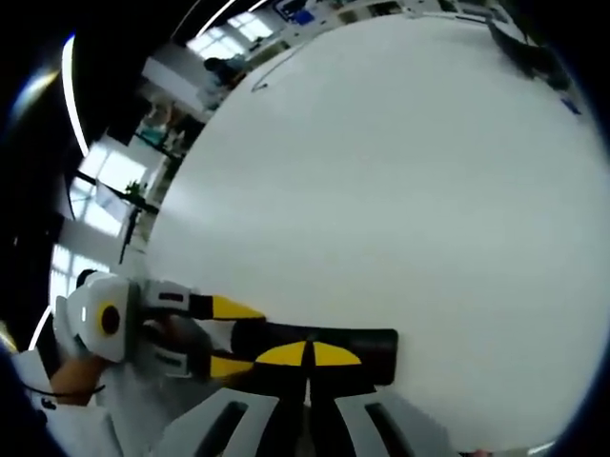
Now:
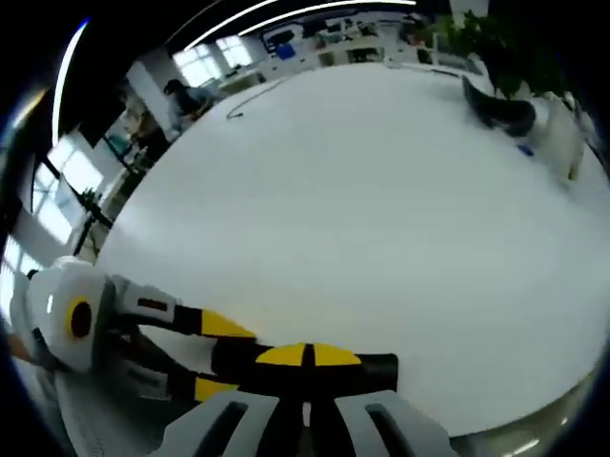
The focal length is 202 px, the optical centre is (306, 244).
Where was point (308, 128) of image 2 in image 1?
[327, 90]
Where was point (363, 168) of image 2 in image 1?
[383, 128]
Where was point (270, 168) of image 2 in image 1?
[289, 139]
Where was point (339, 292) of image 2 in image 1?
[348, 273]
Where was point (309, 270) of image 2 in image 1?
[320, 247]
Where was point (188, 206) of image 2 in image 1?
[218, 185]
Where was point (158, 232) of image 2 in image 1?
[194, 214]
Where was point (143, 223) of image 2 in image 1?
[181, 206]
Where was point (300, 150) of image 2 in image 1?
[318, 116]
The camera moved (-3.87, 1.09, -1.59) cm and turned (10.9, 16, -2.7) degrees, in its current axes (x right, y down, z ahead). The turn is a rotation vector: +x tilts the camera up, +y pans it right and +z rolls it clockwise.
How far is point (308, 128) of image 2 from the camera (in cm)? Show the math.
Same point in image 1: (327, 90)
Lens distortion: too large to triangulate
Depth by eye: about 32.7 cm
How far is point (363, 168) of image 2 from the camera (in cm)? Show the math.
Same point in image 1: (383, 128)
Lens distortion: too large to triangulate
Depth by eye: about 22.8 cm
